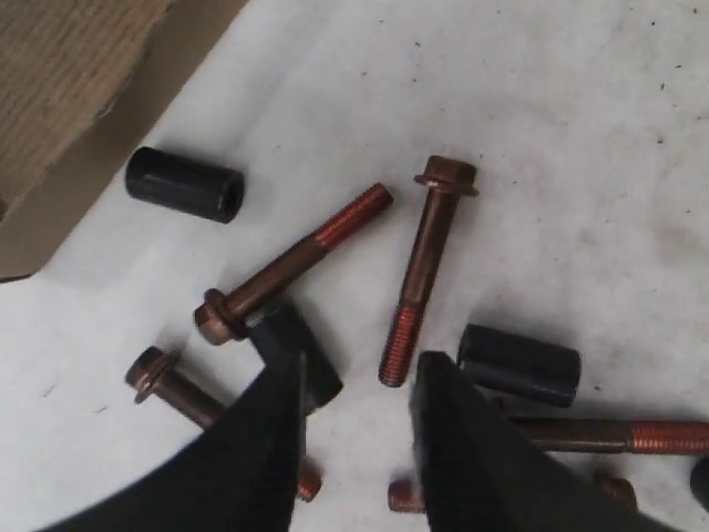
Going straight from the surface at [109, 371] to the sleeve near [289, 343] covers 2.7 in.
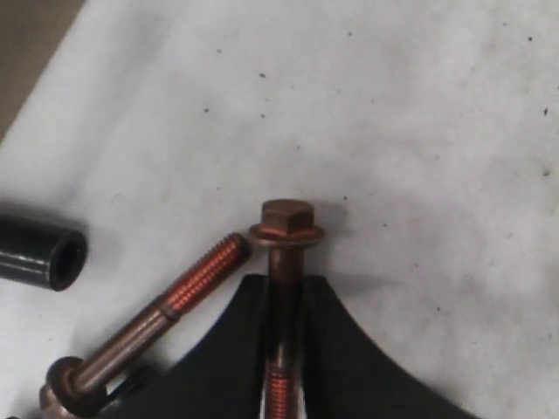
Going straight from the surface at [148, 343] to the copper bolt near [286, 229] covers 2.2 in.
